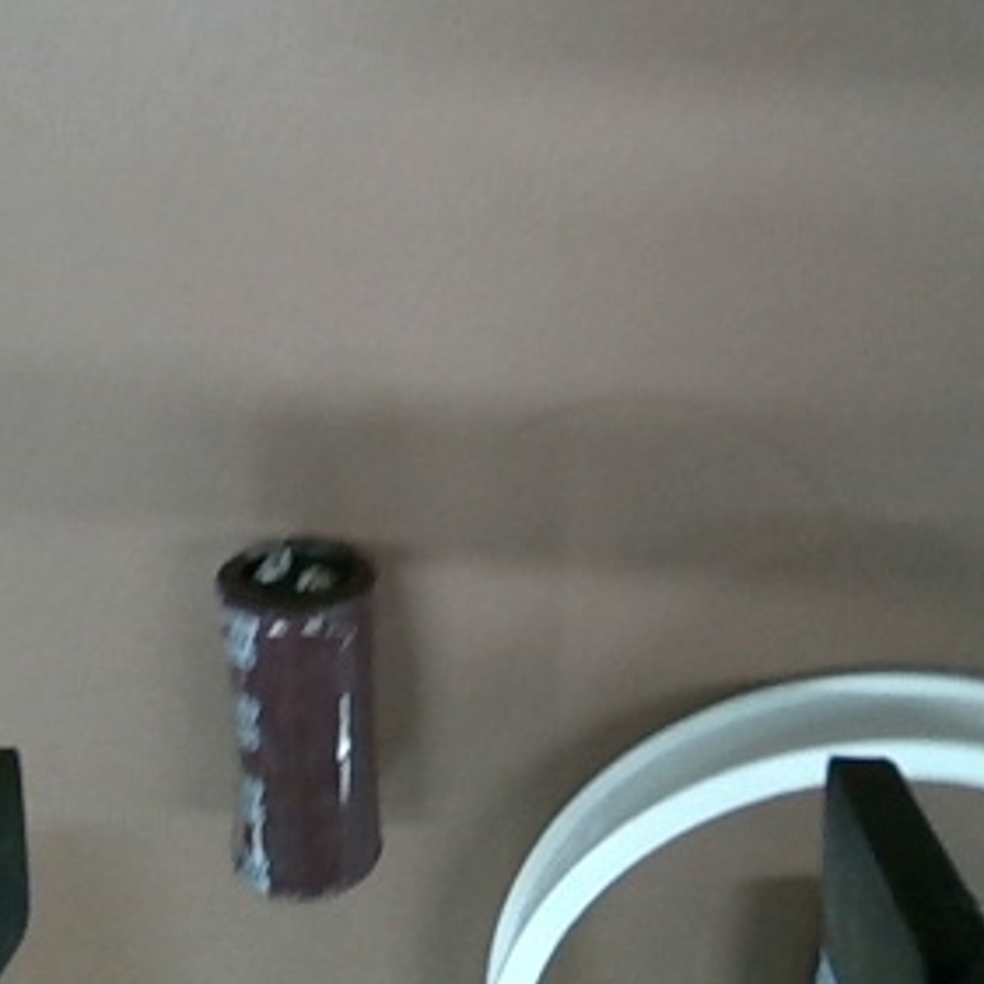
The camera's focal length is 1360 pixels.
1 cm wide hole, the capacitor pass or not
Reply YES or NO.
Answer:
NO.
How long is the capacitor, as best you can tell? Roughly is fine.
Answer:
7 cm.
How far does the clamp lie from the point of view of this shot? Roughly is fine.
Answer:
25 cm.
